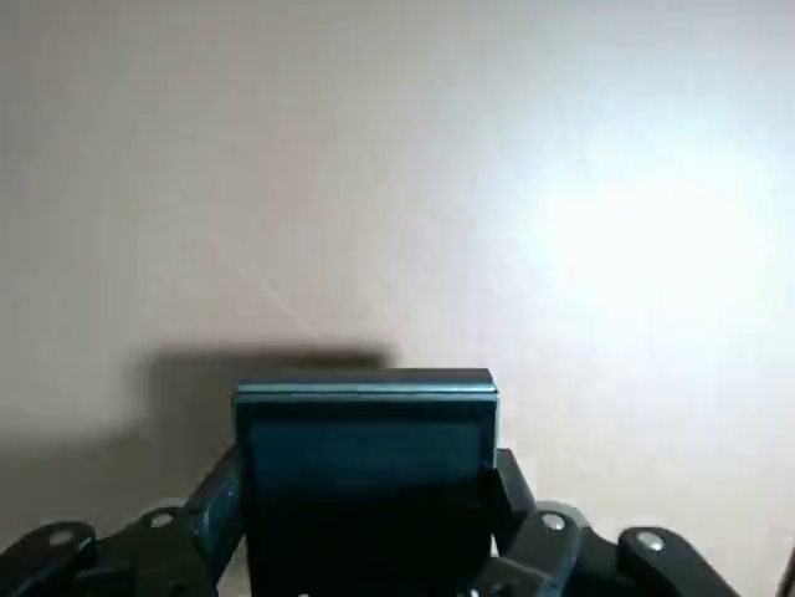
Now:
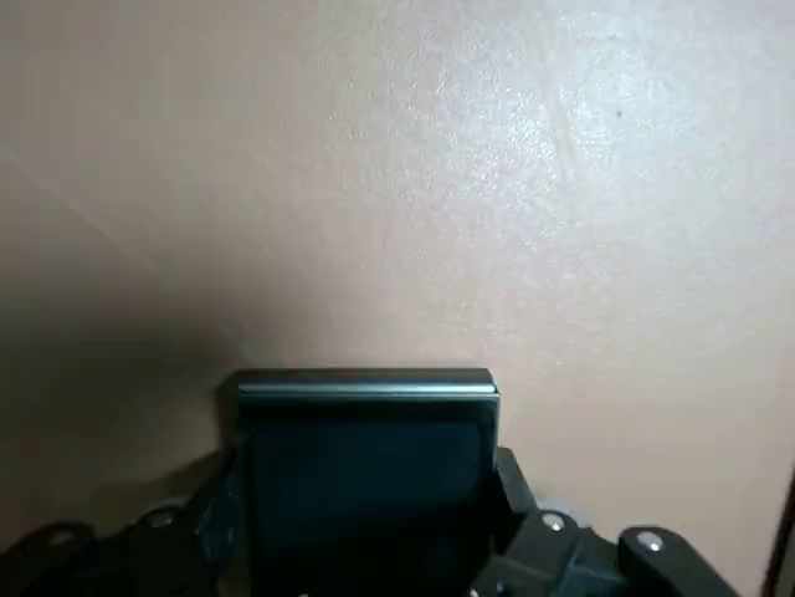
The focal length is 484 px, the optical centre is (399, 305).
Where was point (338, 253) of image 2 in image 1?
[500, 369]
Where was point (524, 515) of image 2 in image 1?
on the gripper
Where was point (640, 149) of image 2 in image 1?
[714, 320]
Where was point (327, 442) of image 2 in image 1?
moved
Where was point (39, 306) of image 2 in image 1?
hidden
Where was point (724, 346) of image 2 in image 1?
[757, 455]
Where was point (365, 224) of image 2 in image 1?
[522, 351]
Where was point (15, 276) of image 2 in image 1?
[263, 362]
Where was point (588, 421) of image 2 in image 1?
[656, 497]
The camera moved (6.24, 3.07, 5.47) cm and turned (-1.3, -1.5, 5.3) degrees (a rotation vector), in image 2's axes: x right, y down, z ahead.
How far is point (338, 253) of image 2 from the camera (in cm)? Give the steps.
Match in image 1: (500, 369)
Lens distortion: small
Corrected for the turn = (500, 369) rotated by (1.3, 1.5, -5.3) degrees = (518, 348)
Disparity in x = 518 - 338 = 180 px
Pixels from centre = 518 - 399 = 119 px
Depth = (focal length * move right - pixels from centre * move ahead) / disparity = (484 * 6.24 - 119 * 5.47) / 180 = (3020.16 - 650.93) / 180 = 2369.23 / 180 = 13.2 cm
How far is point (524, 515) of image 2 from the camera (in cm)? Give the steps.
Match in image 1: it moves with the camera, so can't triangulate
Depth ≈ 10.7 cm
